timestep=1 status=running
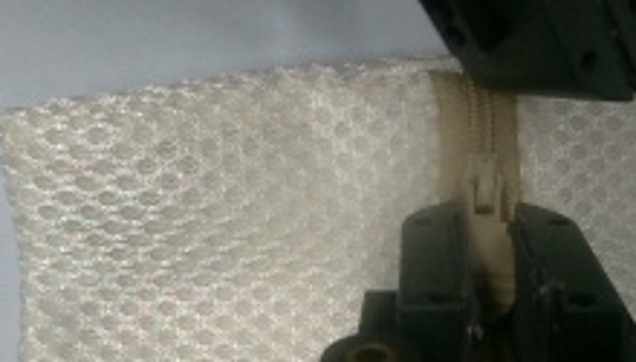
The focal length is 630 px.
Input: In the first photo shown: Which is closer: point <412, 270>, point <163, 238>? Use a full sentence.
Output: Point <412, 270> and point <163, 238> differ in depth, and the closer of them is point <412, 270>.
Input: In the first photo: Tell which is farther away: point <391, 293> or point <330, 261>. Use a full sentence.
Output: Of point <391, 293> and point <330, 261>, the camera is farther from point <330, 261>.
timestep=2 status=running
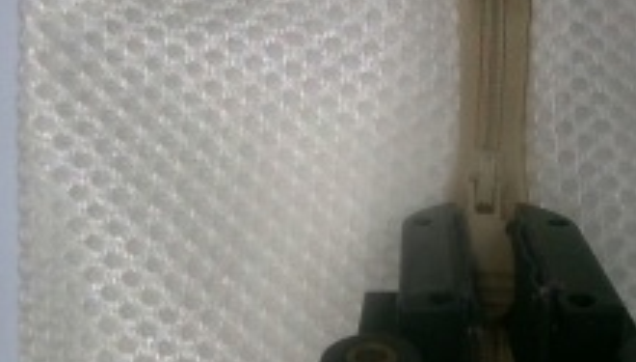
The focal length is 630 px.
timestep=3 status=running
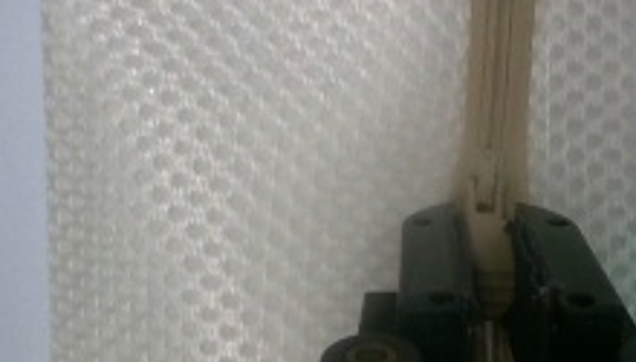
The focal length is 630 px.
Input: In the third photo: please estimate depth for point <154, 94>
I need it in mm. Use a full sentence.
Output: The picture puts point <154, 94> at a depth of 120 mm.
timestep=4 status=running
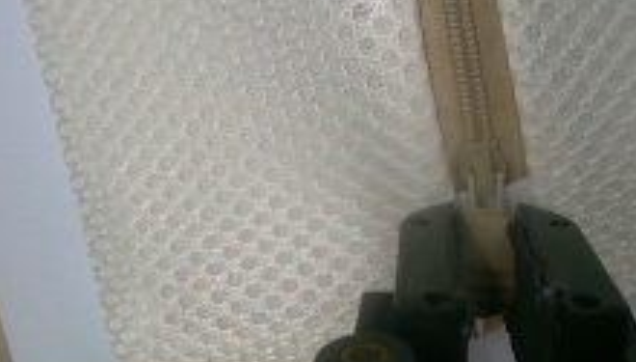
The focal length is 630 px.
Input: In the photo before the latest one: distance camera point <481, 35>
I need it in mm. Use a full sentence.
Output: Point <481, 35> lies at roughly 96 mm from the camera.
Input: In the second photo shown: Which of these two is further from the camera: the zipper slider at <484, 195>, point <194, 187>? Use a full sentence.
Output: Between the zipper slider at <484, 195> and point <194, 187>, the more distant from the lens is point <194, 187>.
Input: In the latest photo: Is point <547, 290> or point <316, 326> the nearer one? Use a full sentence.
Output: Of point <547, 290> and point <316, 326>, the camera is closer to point <547, 290>.
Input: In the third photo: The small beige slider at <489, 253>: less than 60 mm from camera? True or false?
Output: False
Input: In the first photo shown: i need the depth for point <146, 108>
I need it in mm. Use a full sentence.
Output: The depth of point <146, 108> is 124 mm.
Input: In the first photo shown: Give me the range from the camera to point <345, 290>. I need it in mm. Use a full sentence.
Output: The depth of point <345, 290> is 111 mm.
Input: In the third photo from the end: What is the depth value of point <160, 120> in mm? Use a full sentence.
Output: The estimated depth of point <160, 120> from the camera is 116 mm.
